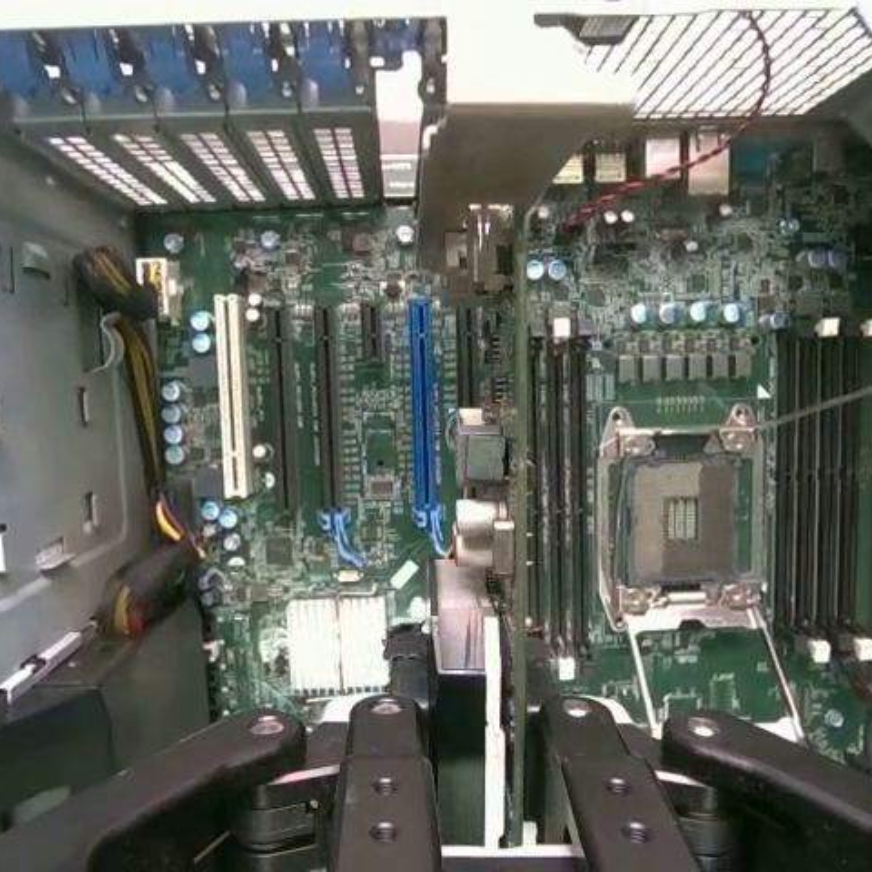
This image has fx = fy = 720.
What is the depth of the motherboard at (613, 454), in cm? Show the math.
Real span ≈ 31.8 cm
Edge pixels: (169, 465), (870, 448)
Span in pixels = √((870 - 169)² + (465 - 448)²) = 701 px
Depth = focal length × real span / span in pixels = 720 × 31.8 / 701 = 32.7 cm
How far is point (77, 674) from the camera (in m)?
0.217
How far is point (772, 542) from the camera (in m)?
0.329
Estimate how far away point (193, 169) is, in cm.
25.2
